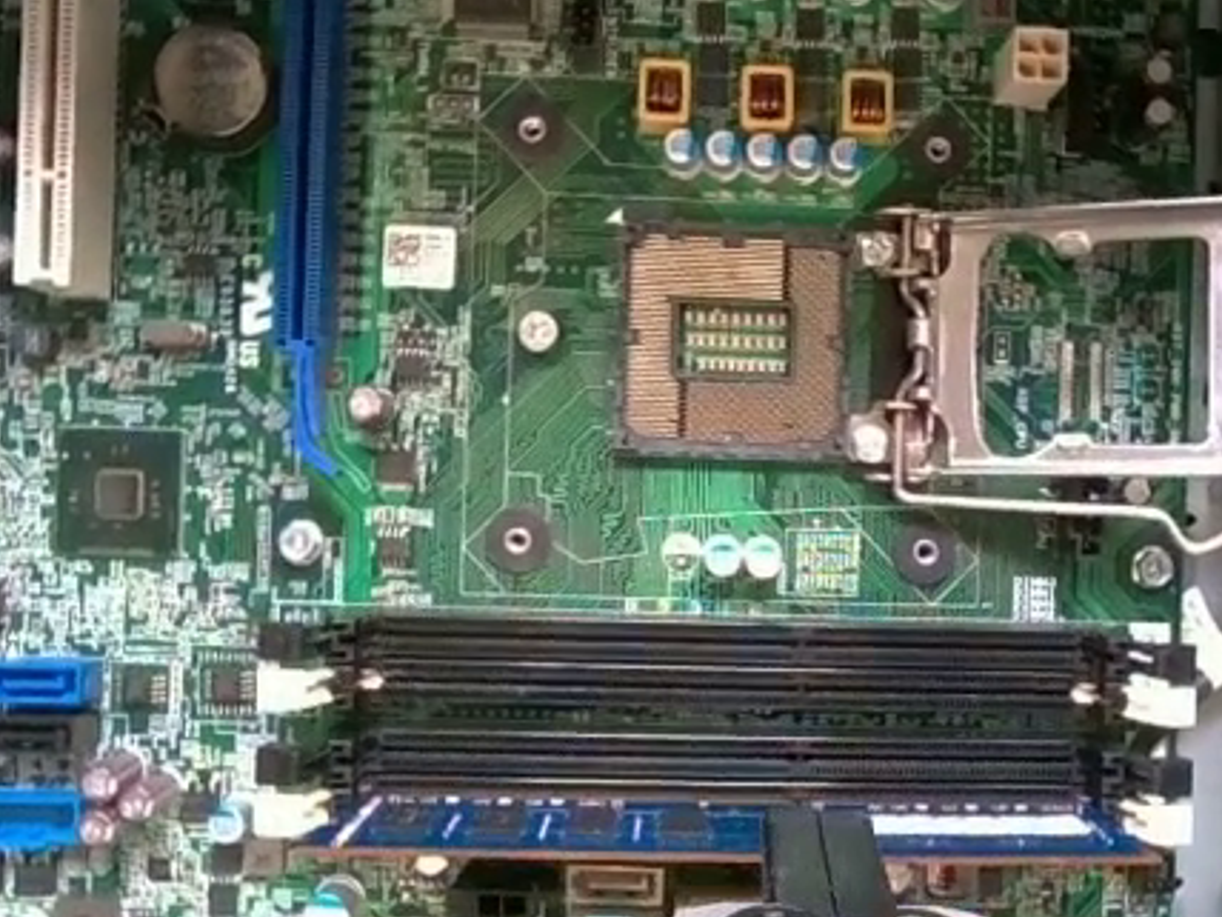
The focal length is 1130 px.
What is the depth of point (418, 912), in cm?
20.6
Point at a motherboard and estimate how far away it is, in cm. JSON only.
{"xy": [538, 461], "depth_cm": 20.7}
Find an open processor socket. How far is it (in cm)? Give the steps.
Pixel: (740, 344)
Edge pixels: (627, 343), (844, 351)
Apparent span = sqrt((844 - 627)^2 + (351 - 343)^2) = 217 px
True span: about 4.0 cm
Depth = focal length * true span / apparent span = 1130 * 4.0 / 217 = 20.8 cm
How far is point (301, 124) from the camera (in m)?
0.196
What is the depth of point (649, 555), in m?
0.208
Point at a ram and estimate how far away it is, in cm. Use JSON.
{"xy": [678, 827], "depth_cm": 18.6}
